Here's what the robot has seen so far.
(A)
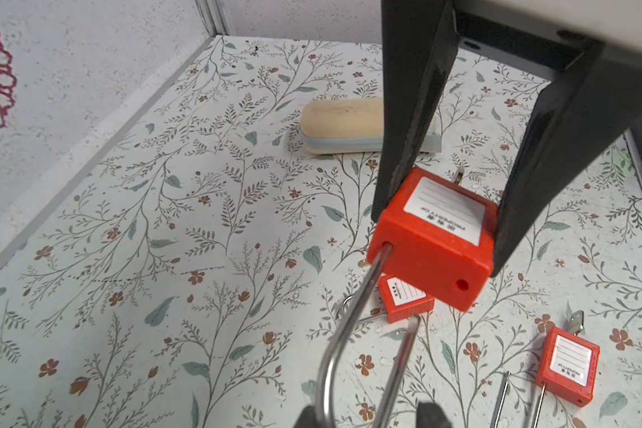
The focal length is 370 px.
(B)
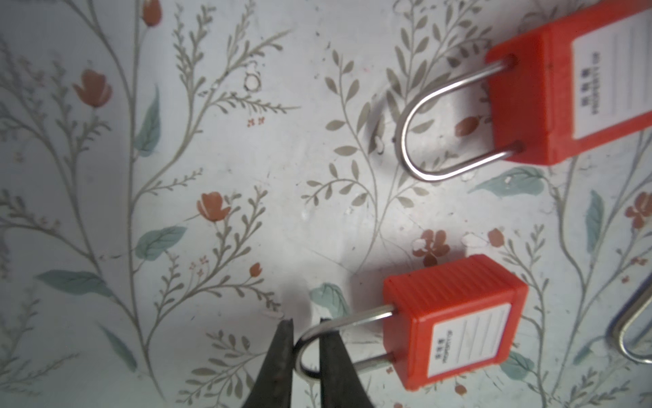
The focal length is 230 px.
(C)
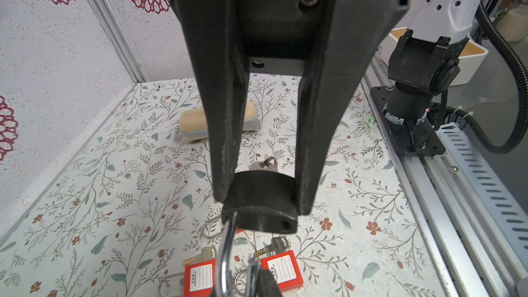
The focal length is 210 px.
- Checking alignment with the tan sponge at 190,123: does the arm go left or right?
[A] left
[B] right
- A
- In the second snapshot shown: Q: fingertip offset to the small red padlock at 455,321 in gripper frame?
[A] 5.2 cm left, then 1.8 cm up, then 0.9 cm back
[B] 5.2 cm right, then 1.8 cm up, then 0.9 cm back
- B
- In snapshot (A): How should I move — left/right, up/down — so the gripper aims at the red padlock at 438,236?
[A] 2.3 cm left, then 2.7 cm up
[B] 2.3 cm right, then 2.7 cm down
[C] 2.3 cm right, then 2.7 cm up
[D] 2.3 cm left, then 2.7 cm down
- C
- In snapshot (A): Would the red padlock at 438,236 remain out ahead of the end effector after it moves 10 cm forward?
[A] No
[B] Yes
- A
